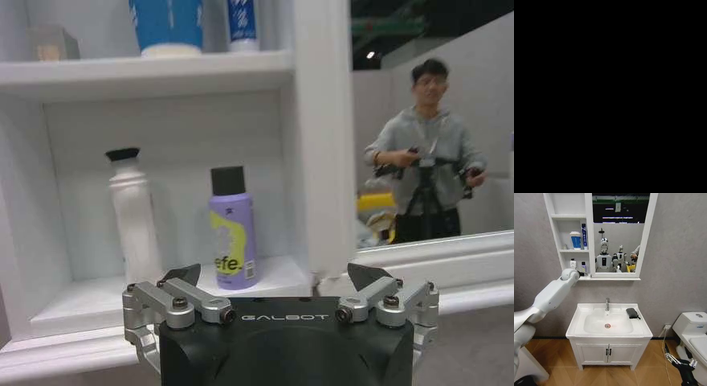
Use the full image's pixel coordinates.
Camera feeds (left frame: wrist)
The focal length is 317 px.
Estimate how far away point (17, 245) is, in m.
0.281
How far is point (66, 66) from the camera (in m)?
0.265
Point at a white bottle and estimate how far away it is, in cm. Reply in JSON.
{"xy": [132, 213], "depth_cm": 31.0}
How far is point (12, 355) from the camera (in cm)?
27.6
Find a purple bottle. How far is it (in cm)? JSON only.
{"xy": [232, 227], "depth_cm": 30.7}
